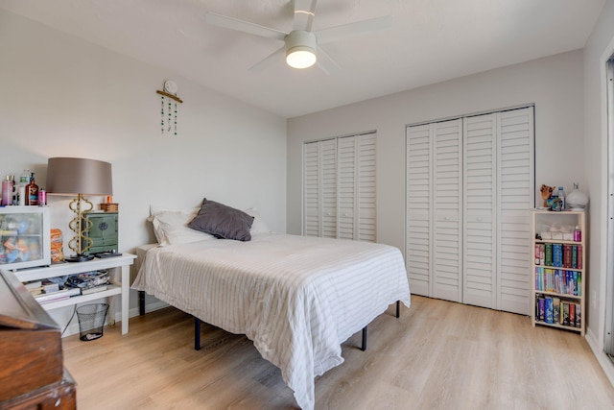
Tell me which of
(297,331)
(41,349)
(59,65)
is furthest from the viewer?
(59,65)

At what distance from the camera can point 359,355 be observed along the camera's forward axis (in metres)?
2.08

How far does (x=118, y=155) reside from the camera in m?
2.64

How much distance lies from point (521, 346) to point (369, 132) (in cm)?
274

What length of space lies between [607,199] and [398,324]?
5.92 ft

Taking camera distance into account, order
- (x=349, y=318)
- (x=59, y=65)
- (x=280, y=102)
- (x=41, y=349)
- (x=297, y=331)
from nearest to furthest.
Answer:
(x=41, y=349), (x=297, y=331), (x=349, y=318), (x=59, y=65), (x=280, y=102)

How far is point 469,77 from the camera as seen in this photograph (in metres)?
3.02

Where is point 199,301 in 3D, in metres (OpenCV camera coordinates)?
(-0.78, 0.70, 2.04)

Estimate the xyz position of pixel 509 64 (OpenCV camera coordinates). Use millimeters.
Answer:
(2013, -1390, 2793)

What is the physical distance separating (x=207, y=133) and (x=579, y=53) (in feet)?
12.3

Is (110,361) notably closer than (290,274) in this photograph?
No

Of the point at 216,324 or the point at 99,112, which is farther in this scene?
the point at 99,112

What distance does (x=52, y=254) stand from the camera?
2156mm

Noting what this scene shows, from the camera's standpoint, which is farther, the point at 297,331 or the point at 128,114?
the point at 128,114

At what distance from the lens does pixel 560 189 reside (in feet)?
8.21

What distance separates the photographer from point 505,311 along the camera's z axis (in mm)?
2852

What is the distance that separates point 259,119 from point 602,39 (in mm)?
3490

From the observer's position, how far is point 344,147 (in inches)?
158

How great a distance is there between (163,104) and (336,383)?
119 inches

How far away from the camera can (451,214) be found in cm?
317

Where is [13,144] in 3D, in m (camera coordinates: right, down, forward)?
(-2.20, -0.45, 2.12)

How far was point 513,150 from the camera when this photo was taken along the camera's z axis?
9.23 ft

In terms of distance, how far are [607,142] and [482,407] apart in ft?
6.42
